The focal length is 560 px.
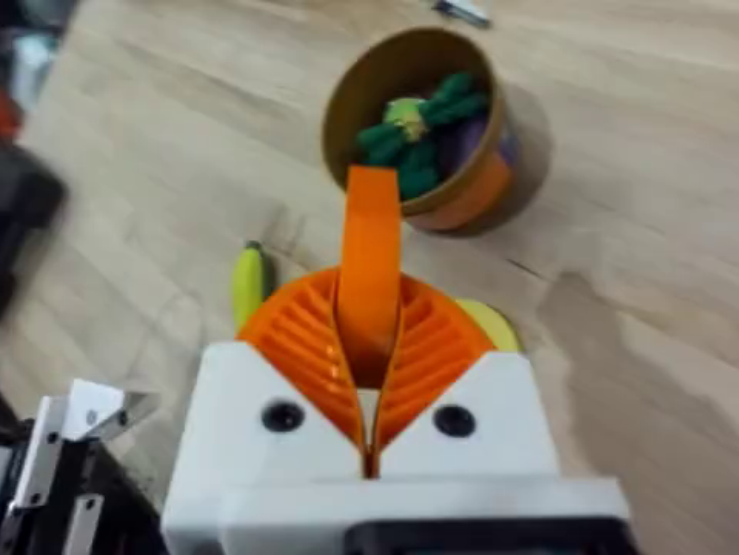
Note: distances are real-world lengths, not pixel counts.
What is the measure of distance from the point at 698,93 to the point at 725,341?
0.182 m

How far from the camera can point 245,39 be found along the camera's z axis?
677mm

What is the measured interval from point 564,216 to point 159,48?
0.607 m

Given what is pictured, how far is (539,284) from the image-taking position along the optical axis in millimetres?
431

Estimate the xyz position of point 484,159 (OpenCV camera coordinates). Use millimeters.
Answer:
(78, -80, 384)

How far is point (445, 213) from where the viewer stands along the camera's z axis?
422 millimetres

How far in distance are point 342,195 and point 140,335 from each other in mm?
288

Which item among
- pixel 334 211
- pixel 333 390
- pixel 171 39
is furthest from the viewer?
pixel 171 39

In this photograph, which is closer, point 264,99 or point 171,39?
point 264,99

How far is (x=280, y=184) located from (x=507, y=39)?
0.258 meters

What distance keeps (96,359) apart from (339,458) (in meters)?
0.620

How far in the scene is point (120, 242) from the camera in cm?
69.1

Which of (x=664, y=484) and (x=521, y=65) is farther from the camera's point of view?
(x=521, y=65)

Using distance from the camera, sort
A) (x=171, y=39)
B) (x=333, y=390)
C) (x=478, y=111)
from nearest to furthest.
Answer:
(x=333, y=390) → (x=478, y=111) → (x=171, y=39)

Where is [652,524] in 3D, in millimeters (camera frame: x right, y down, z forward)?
(174, 153, 356)

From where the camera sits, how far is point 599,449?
1.253ft

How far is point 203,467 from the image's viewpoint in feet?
0.411

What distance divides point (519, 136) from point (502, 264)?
112 millimetres

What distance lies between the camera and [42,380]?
69.7cm

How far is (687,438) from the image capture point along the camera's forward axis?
0.360m

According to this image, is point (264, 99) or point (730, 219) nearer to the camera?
point (730, 219)

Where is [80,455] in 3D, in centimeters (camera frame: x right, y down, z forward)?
(-20.1, 12.4, 38.6)

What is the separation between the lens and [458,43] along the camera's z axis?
0.413 metres
